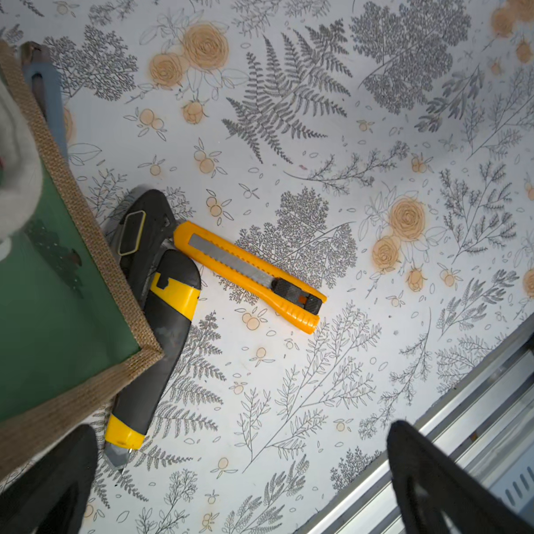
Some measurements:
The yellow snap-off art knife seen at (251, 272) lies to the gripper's right.
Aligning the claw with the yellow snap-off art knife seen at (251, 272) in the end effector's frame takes 1 cm to the right and 3 cm down.
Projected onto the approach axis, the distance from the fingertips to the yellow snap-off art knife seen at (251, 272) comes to 16 cm.
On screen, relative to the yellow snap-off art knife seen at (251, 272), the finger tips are lower.
